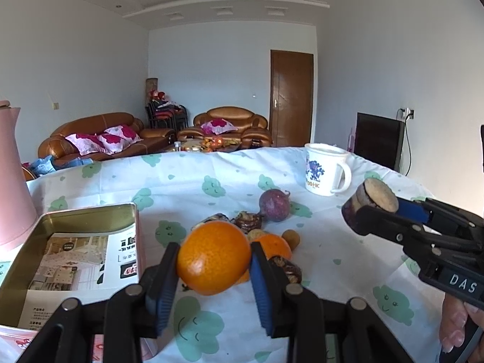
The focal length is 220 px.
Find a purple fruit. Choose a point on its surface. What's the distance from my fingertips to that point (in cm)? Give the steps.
Where the fingertips would meet: at (213, 250), depth ≈ 13.1 cm
Purple fruit: at (275, 202), depth ≈ 31.0 cm
Forward = object depth - fingertip depth = 31.0 - 13.1 = 17.9 cm
Right of the fingertips ≈ 8.9 cm
Down from the fingertips ≈ -2.1 cm
Distance = √(forward² + right² + down²) = √(17.9² + 8.9² + (-2.1)²) = 20.1 cm
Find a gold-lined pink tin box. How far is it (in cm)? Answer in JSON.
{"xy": [106, 219], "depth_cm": 28.1}
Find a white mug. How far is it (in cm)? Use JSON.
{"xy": [326, 163], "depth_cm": 39.1}
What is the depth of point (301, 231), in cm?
30.3
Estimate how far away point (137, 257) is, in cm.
18.8
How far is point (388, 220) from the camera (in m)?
0.111
